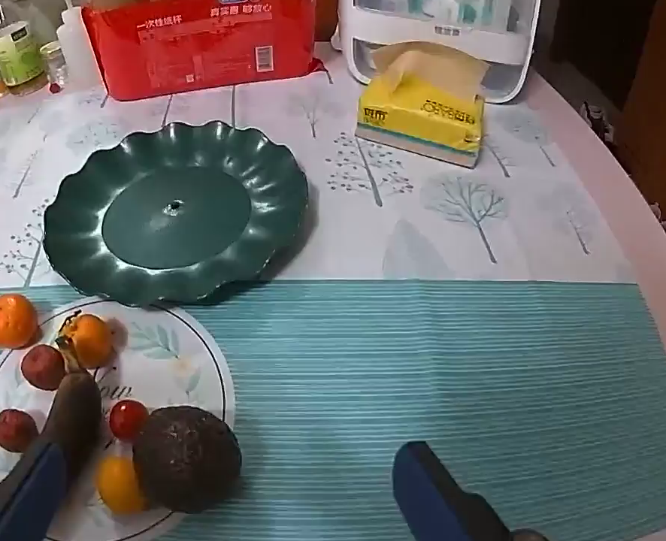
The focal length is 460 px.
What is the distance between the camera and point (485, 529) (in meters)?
0.079

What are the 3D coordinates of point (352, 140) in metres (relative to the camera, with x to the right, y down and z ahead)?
(0.023, -0.126, 0.439)

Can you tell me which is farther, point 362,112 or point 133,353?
point 362,112

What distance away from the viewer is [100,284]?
29.1 cm

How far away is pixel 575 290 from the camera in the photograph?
0.365m

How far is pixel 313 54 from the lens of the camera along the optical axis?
0.505 m

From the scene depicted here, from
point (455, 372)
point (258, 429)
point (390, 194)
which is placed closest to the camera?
point (258, 429)

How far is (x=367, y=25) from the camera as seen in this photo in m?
0.445

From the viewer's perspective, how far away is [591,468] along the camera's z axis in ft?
0.884

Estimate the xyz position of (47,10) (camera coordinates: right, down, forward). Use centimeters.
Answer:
(-38.1, -39.8, 49.5)

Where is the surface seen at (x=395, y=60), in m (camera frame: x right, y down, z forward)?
(0.077, -0.226, 0.460)

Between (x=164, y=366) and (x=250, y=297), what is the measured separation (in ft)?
0.249

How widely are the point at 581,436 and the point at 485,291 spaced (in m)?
0.133

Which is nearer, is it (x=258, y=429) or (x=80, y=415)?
(x=80, y=415)

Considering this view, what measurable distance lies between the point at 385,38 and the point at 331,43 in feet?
0.477

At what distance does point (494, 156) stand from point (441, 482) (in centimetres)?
43.1

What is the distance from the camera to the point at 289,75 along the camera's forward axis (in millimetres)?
502

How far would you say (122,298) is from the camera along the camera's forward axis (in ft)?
0.941

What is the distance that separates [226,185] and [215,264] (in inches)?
3.13

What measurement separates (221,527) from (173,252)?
0.653ft

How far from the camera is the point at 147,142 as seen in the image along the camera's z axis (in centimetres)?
38.4

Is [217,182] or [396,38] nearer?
[217,182]

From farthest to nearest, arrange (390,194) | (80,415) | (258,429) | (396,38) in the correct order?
(396,38)
(390,194)
(258,429)
(80,415)
